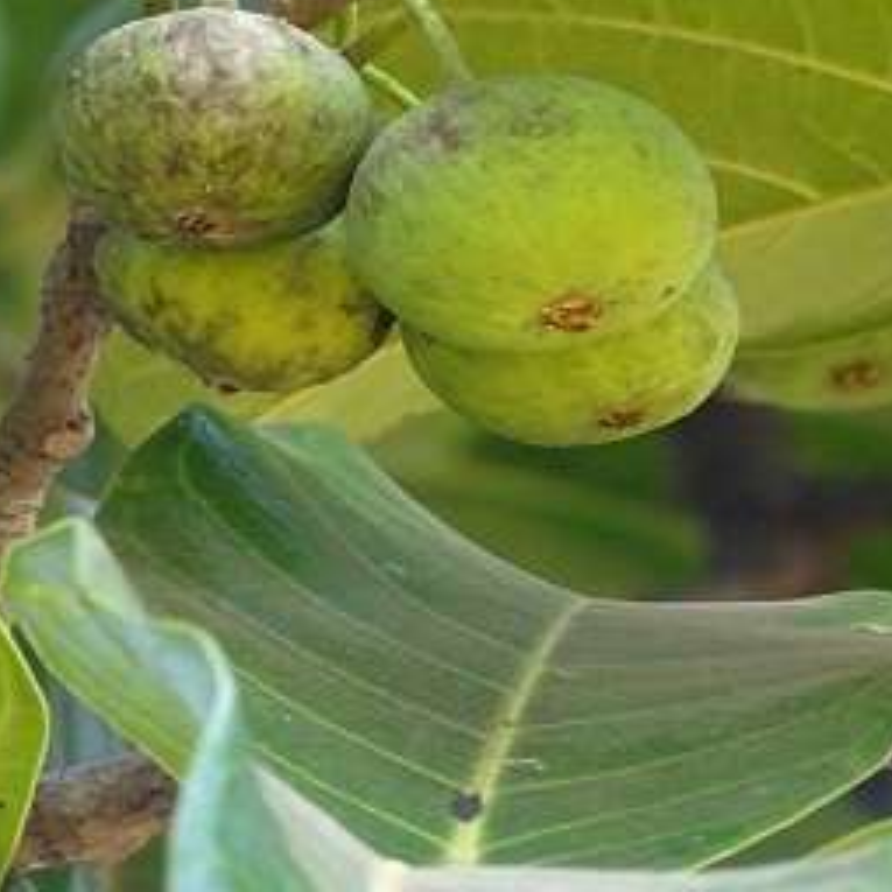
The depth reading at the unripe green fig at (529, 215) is 60.3cm.
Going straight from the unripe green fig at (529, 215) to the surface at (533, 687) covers 7.2cm.
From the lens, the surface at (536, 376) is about 62.5cm away.
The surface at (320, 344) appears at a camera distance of 63.6cm.
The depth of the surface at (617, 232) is 60.5cm.
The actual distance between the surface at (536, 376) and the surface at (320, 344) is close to 2.5cm.
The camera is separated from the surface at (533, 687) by 65.5cm.
